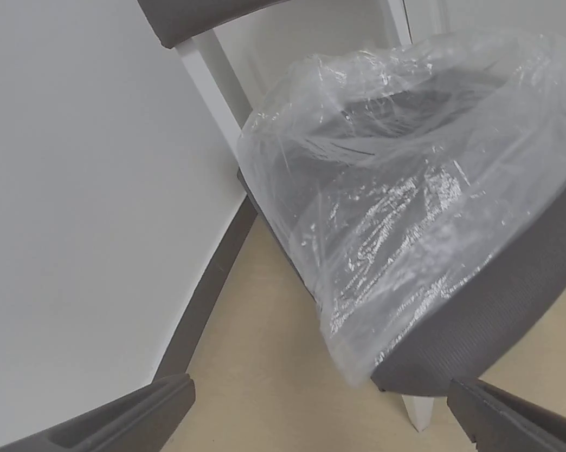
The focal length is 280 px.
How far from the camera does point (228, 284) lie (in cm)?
85.4

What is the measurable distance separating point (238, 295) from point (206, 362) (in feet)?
0.693

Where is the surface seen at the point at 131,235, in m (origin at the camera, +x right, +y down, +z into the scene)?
(-0.352, 0.018, 0.618)

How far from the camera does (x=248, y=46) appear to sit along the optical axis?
566mm

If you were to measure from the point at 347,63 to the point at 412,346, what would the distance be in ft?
1.003

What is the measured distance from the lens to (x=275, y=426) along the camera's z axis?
0.503m

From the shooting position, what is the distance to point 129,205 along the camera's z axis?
2.031ft

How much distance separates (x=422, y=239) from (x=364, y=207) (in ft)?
0.112

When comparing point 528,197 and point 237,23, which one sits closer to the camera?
point 528,197

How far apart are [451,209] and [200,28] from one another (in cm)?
34.6

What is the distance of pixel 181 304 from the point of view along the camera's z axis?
724 millimetres

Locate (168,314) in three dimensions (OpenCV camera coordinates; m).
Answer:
(-0.297, 0.222, 0.683)

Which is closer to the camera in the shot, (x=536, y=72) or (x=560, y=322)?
(x=536, y=72)

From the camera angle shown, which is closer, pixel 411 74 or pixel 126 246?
pixel 411 74

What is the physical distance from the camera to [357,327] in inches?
4.66

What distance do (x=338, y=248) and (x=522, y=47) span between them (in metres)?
0.286

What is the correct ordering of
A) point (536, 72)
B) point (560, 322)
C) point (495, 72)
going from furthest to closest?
point (560, 322)
point (495, 72)
point (536, 72)

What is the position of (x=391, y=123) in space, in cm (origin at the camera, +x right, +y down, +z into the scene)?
(10.7, -10.6, 26.2)

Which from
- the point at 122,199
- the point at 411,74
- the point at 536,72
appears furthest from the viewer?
the point at 122,199

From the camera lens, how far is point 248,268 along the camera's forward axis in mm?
866

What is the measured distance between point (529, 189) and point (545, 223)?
2.6cm

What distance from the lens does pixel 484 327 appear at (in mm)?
112

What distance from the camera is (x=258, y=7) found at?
0.312 meters
